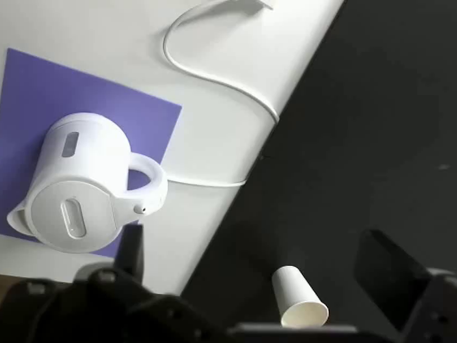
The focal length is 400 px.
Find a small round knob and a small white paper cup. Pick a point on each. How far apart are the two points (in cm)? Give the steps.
Small round knob: at (138, 208), depth: about 49.3 cm
Small white paper cup: at (293, 294), depth: about 71.9 cm
Difference in the image plane: about 30.6 cm
Depth difference = 71.9 - 49.3 = 22.6 cm
Total distance = sqrt(difference in the image plane^2 + depth difference^2) = sqrt(30.6^2 + 22.6^2) = 38.0 cm
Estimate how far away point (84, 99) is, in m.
0.59
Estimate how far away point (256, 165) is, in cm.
66.9
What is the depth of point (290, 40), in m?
0.57
